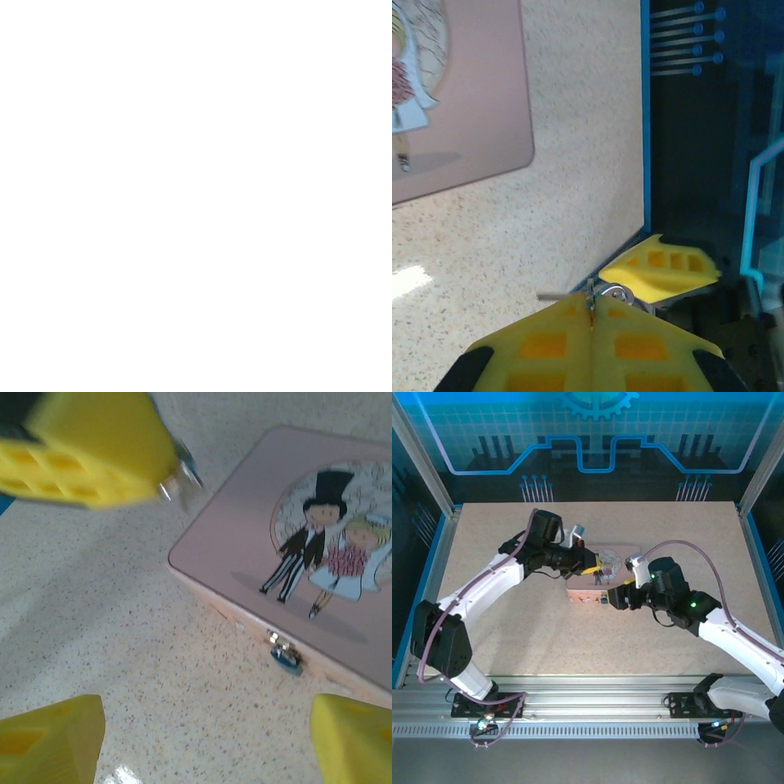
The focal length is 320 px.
the padlock at (x=287, y=658) L/R: right
depth of the padlock at (x=287, y=658) (cm): 24.0
